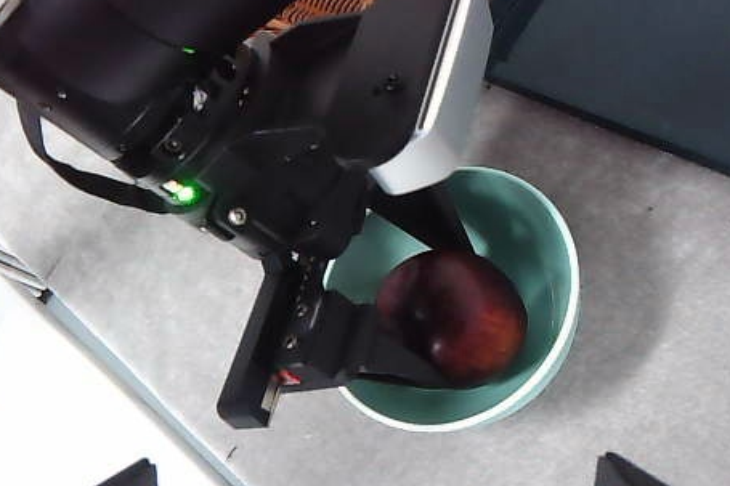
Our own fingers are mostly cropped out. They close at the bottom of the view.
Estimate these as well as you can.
required lateral move for the bowl at (554,252): Right.
L/R of the plum at (453,316) w.r.t. gripper: Right.
the plum at (453,316) forward offset from the fingertips along the tool axis: 17.0 cm.
gripper approach offset of the bowl at (554,252): 18.7 cm.
